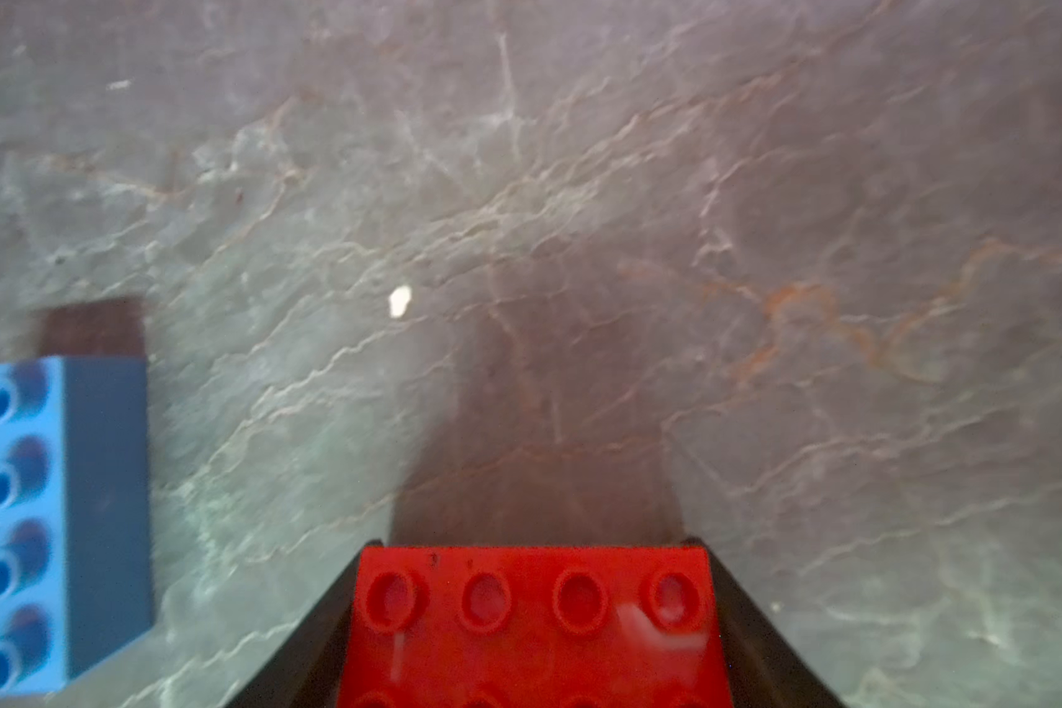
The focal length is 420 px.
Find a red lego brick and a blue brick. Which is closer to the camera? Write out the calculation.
Red lego brick: pixel (482, 628), depth ≈ 6.8 cm
Blue brick: pixel (48, 476), depth ≈ 8.9 cm
Compare the depths: 6.8 < 8.9
Closer to the camera: red lego brick
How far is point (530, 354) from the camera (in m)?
0.10
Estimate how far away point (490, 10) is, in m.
0.11
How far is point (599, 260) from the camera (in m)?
0.10
